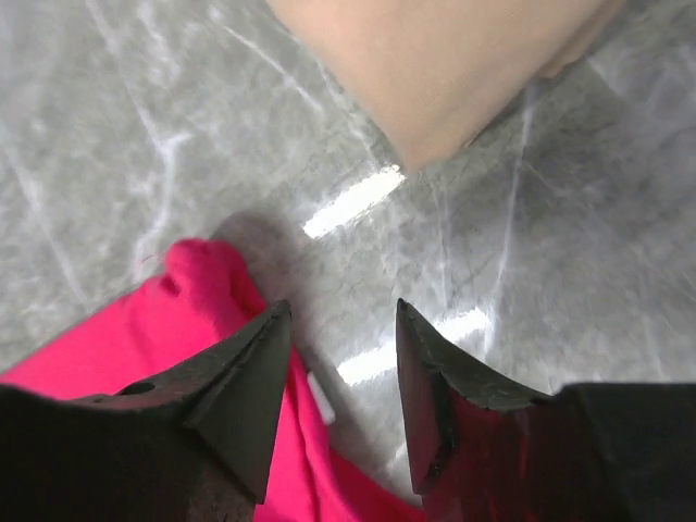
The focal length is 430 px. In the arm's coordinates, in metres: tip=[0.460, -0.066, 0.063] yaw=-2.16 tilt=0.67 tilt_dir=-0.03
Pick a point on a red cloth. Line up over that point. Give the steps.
Red cloth: at (203, 298)
Going straight down, the gripper lands at: (387, 269)
Gap right in the picture ≈ -0.078 m
Gap up in the picture ≈ -0.015 m
Picture right, in the arm's axes = (cos(yaw), sin(yaw)) = (cos(-2.16), sin(-2.16)) = (-0.556, -0.831)
Picture up, in the arm's axes = (-sin(yaw), cos(yaw)) = (0.831, -0.556)
Move = gap right * picture right + gap up * picture up = -0.078 * (-0.556, -0.831) + (-0.015) * (0.831, -0.556) = (0.031, 0.073) m
New position = tip + move = (0.460, -0.066) + (0.031, 0.073) = (0.491, 0.007) m
Distance to move = sqrt(0.031^2 + 0.073^2) = 0.079 m
Lined up already (within 0.02 m)? 0.079 >= 0.02, so no
